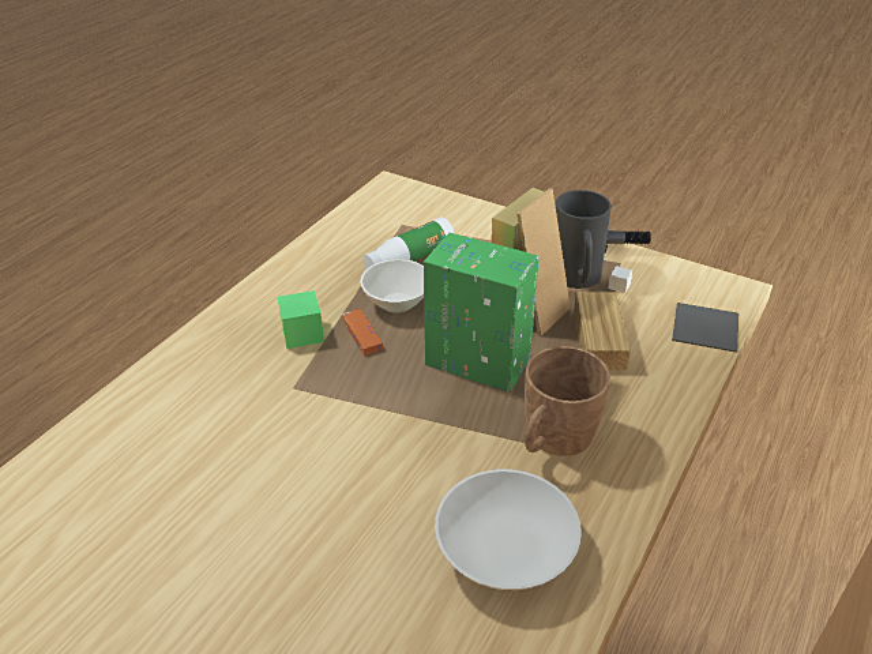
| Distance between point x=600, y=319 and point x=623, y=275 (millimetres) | 114 mm |
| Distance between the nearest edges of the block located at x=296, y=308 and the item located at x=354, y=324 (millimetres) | 30 mm |
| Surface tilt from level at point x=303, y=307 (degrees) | 0 degrees |
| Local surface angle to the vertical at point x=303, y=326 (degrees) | 0 degrees |
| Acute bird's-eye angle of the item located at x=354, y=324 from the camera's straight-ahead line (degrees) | 25 degrees |
